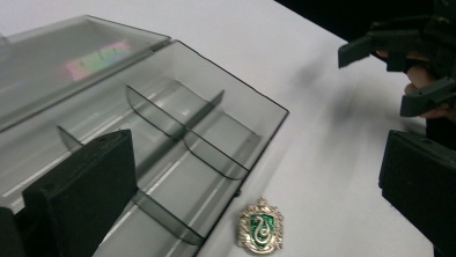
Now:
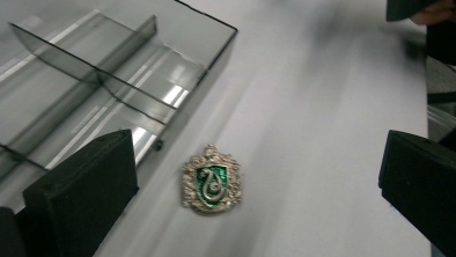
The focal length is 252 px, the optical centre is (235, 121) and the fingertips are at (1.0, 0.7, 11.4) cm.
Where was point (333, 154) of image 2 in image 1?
[352, 217]
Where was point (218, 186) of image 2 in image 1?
[266, 232]
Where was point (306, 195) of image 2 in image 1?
[332, 249]
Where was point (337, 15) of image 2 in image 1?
[352, 101]
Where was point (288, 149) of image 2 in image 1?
[318, 209]
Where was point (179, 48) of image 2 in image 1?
[237, 116]
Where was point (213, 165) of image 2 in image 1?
[264, 214]
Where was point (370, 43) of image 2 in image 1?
[378, 127]
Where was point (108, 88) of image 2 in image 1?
[186, 142]
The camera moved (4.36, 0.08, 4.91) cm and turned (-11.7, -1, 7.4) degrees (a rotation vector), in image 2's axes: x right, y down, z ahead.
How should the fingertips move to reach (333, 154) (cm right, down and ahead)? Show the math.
Match in image 1: (352, 217)
Lens distortion: small
Corrected for the turn = (352, 217) rotated by (11.7, 1, -7.4) degrees = (359, 147)
Disparity in x = 359 − 333 = 26 px
Pixels from centre = 359 − 235 = 124 px
Depth = (focal length × move right − pixels from centre × move ahead) / disparity = (252 × 4.36 − 124 × 4.91) / 26 = (1098.72 − 608.84) / 26 = 489.88 / 26 = 18.8 cm
Right of the camera = (x − centre x) × depth / focal length = (333 − 235) × 18.8 / 252 = 7.3 cm
Down from the camera = (y − centre y) × depth / focal length = (154 − 121) × 18.8 / 252 = 2.5 cm
Offset = (right, down, depth) − fingertips = (7.3, 2.5, 18.8) − (1.0, 0.7, 11.4) = (6.3, 1.8, 7.4) cm
Between the fingers? no
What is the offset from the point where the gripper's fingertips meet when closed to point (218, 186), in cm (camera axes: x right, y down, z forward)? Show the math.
Match in image 1: (266, 232)
Lens distortion: small
Corrected for the turn = (266, 232) rotated by (11.7, 1, -7.4) degrees = (278, 170)
Disparity in x = 278 − 218 = 60 px
Pixels from centre = 278 − 235 = 43 px
Depth = (focal length × move right − pixels from centre × move ahead) / disparity = (252 × 4.36 − 43 × 4.91) / 60 = (1098.72 − 211.13) / 60 = 887.59 / 60 = 14.8 cm
Right of the camera = (x − centre x) × depth / focal length = (218 − 235) × 14.8 / 252 = -1.0 cm
Down from the camera = (y − centre y) × depth / focal length = (186 − 121) × 14.8 / 252 = 3.8 cm
Offset = (right, down, depth) − fingertips = (-1.0, 3.8, 14.8) − (1.0, 0.7, 11.4) = (-2.0, 3.1, 3.4) cm
Between the fingers? no
